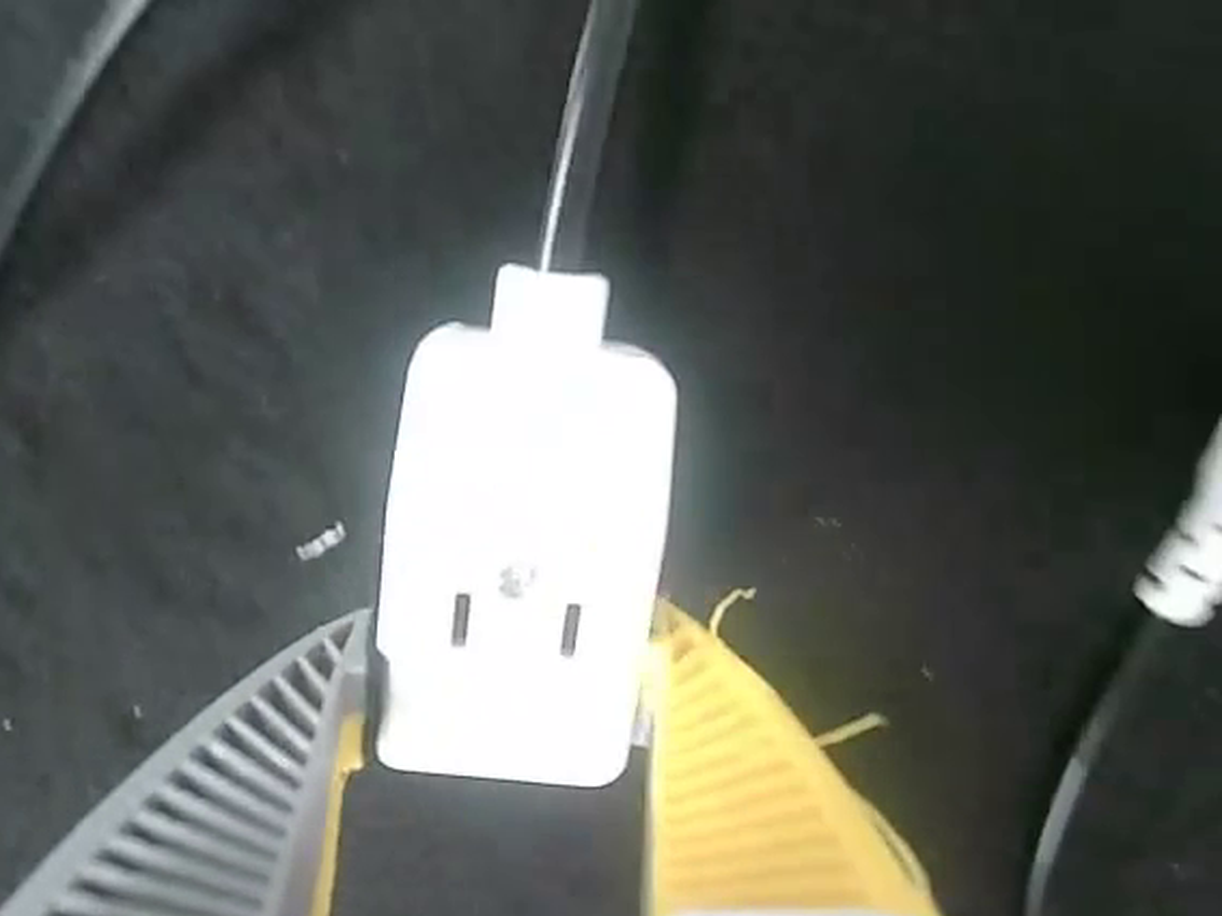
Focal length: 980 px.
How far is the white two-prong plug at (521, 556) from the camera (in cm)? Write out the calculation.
Physical size ≈ 6.0 cm
Endpoints: (494, 776), (557, 273)
Size in pixels = √((557 - 494)² + (776 - 273)²) = 507 px
Depth = focal length × physical size / size in pixels = 980 × 6.0 / 507 = 11.6 cm
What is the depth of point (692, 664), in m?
0.115
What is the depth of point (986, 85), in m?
0.103
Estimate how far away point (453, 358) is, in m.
0.109
